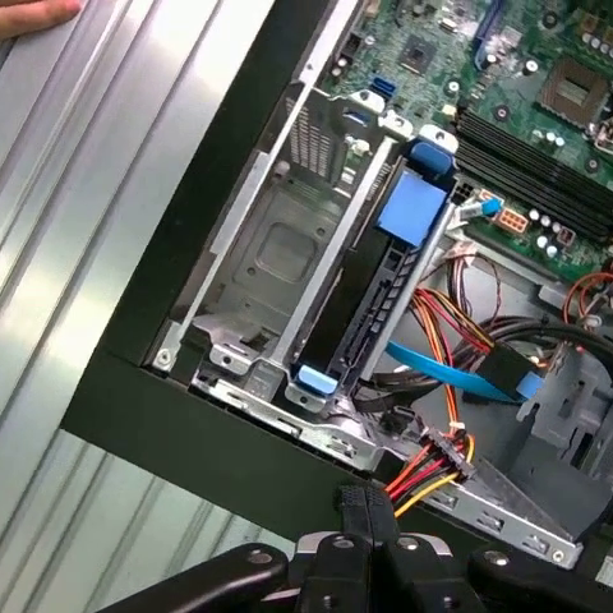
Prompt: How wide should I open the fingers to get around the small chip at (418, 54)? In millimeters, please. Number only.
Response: 21

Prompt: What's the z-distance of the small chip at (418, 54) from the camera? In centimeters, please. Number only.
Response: 34.7

